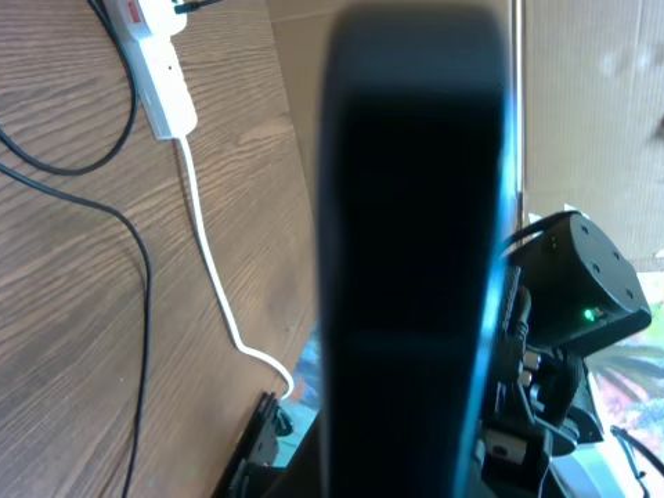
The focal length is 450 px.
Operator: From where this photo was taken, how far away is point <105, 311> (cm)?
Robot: 43.0
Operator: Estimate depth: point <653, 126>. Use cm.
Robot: 79.0
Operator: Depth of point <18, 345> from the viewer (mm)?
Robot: 348
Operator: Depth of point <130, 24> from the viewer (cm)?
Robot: 44.1
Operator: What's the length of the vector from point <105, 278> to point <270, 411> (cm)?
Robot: 36.7
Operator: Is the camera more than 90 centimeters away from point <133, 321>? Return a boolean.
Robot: false
